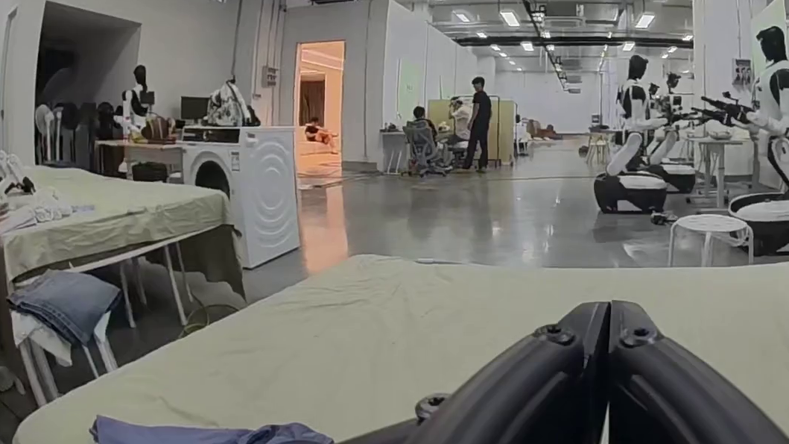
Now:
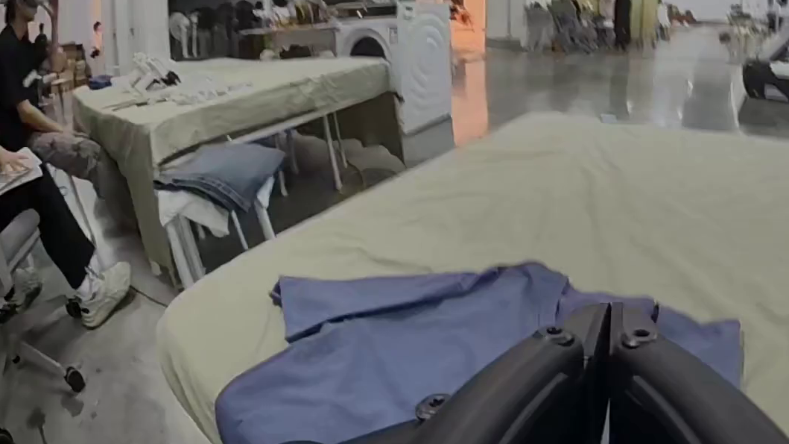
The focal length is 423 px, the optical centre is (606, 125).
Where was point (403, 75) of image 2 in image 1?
[246, 206]
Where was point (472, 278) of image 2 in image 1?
[247, 436]
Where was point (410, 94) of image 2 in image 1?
[252, 226]
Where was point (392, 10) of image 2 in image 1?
[235, 135]
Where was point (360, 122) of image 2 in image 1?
[202, 254]
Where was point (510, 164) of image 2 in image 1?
[312, 315]
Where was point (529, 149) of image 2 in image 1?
[335, 298]
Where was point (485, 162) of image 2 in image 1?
[289, 312]
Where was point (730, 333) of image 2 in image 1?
out of view
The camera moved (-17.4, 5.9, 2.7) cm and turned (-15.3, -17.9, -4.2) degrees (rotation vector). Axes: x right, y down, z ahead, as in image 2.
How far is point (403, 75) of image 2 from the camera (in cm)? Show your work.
Match in image 1: (246, 206)
Lens distortion: too large to triangulate
Depth by eye ≈ 235.0 cm
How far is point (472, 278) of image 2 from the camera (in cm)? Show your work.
Match in image 1: (247, 436)
Lens distortion: too large to triangulate
Depth by eye ≈ 46.5 cm
